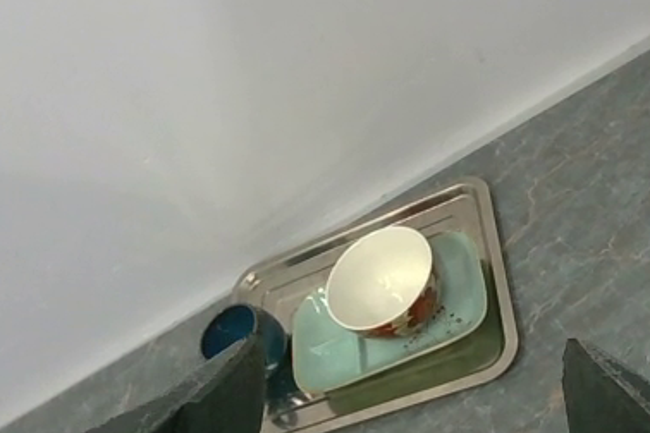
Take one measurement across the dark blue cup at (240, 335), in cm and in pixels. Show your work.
True size ~ 9.1 cm
Edges: (208, 326), (286, 348)
Size in pixels = sqrt((286 - 208)**2 + (348 - 326)**2) = 81 px
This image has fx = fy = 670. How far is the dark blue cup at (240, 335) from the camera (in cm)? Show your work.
Depth = focal length * true size / size in pixels = 670 * 9.1 / 81 = 75.3 cm
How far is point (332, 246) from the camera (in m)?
0.810
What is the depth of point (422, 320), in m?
0.641
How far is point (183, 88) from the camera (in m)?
0.692
